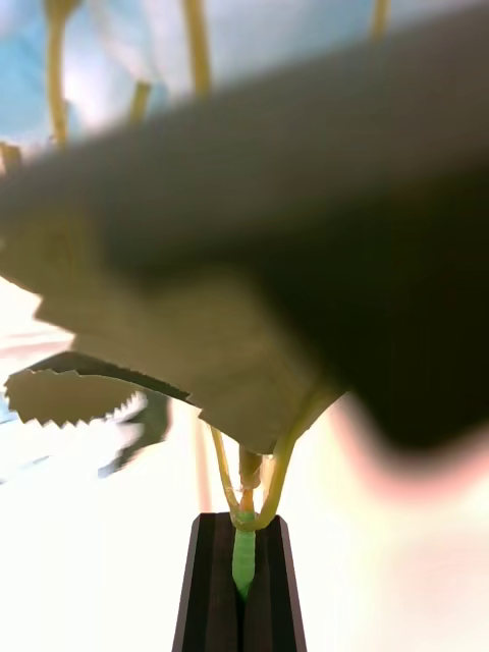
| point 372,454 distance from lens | 34.4 cm |
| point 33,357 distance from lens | 36.3 cm |
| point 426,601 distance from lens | 32.8 cm |
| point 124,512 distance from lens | 33.9 cm |
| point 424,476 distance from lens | 34.0 cm |
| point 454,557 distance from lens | 33.1 cm |
